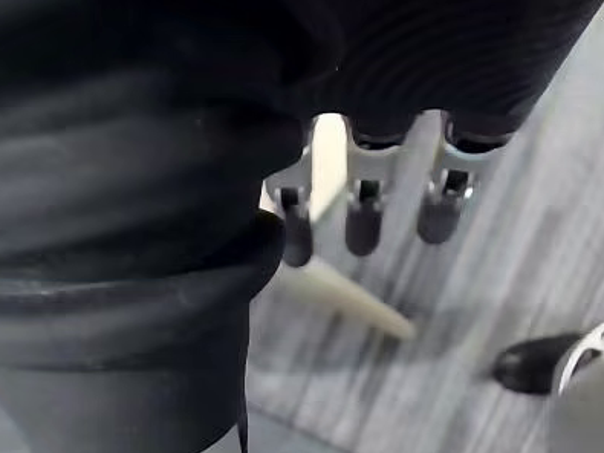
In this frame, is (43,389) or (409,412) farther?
(409,412)

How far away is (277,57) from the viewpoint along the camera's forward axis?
52 mm

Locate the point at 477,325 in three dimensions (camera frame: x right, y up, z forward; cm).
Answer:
(22.5, -12.5, 56.1)

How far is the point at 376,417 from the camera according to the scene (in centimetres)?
58.7

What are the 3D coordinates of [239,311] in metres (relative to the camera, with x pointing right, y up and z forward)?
(-0.009, -0.012, 0.066)

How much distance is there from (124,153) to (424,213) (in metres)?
0.136

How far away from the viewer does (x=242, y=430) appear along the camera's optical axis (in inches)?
3.20

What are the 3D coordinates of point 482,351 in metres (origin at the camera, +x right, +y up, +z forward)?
(0.229, -0.157, 0.551)

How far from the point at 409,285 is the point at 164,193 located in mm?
588

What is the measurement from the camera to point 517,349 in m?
0.530

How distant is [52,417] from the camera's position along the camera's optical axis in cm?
6.3

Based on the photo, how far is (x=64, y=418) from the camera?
0.207 ft

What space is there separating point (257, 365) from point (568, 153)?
510mm

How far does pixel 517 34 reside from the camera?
69 mm

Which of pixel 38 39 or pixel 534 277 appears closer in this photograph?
pixel 38 39

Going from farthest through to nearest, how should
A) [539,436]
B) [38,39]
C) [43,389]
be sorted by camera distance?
[539,436] → [43,389] → [38,39]

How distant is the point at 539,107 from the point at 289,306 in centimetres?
42.8

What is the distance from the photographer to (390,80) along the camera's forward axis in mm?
78

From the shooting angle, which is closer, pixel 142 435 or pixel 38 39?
pixel 38 39

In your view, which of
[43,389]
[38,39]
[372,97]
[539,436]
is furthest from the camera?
[539,436]

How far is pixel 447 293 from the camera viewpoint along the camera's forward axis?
0.588m

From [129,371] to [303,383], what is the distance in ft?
2.018
